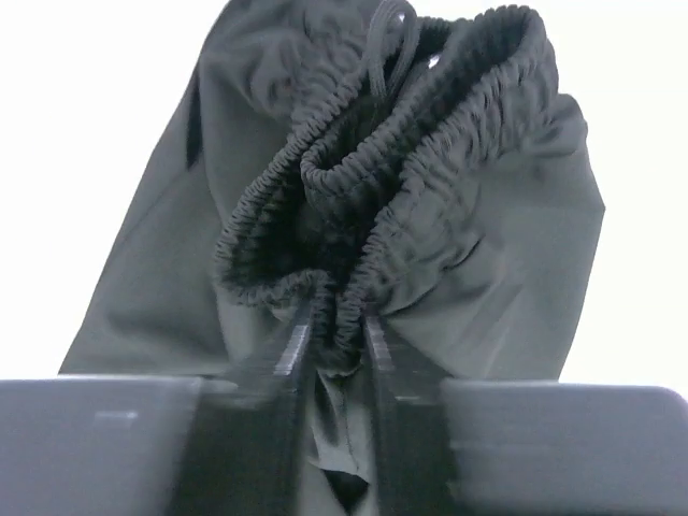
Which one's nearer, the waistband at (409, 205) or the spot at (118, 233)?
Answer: The waistband at (409, 205)
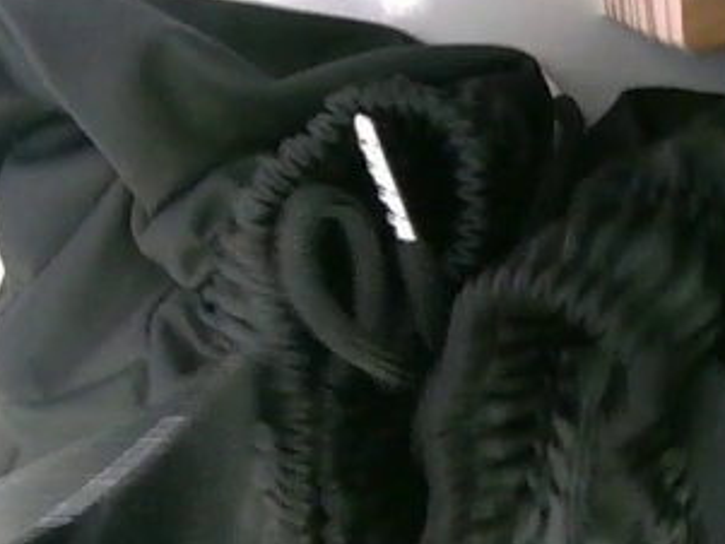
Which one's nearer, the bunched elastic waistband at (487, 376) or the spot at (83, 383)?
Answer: The bunched elastic waistband at (487, 376)
